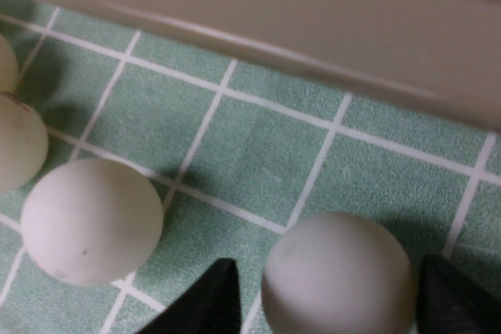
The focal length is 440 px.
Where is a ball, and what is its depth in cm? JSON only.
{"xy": [338, 277], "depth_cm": 9.9}
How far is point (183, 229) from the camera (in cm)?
16.0
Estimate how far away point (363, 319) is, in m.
0.097
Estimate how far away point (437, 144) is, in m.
0.141
